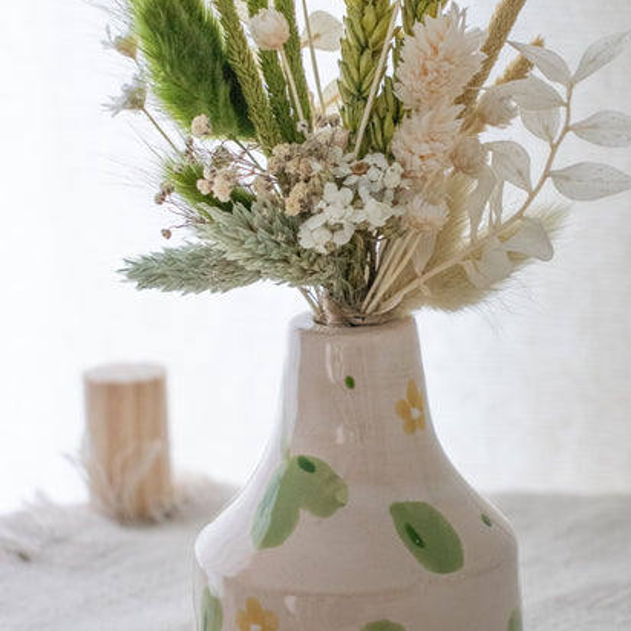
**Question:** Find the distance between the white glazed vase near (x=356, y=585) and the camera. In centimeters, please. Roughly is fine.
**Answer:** 49

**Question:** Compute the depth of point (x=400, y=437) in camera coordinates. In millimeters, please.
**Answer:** 514

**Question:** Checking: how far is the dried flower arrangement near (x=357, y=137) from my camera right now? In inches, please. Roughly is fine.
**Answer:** 20

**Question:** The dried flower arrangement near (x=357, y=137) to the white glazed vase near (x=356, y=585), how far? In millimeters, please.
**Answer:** 112

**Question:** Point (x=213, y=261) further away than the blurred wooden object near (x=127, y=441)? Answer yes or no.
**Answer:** No.

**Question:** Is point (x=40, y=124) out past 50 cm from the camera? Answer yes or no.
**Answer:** Yes.

